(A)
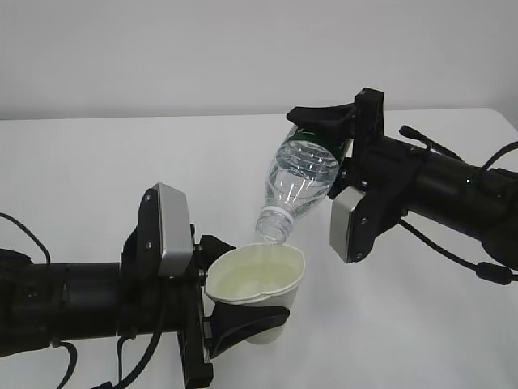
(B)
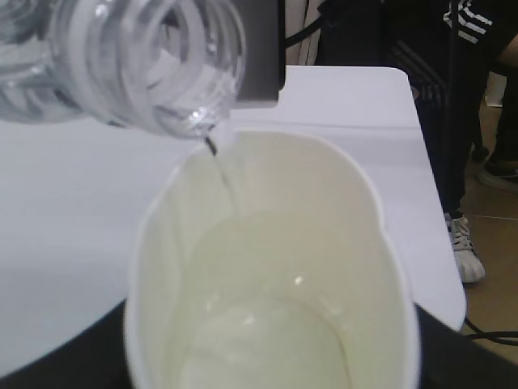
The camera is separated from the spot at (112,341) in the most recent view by 8cm.
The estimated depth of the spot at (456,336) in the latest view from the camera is 8cm.
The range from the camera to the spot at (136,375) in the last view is 7cm.
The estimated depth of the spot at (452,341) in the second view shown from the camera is 7cm.
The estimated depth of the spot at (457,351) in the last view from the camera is 7cm.
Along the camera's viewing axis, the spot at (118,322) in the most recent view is 8cm out.
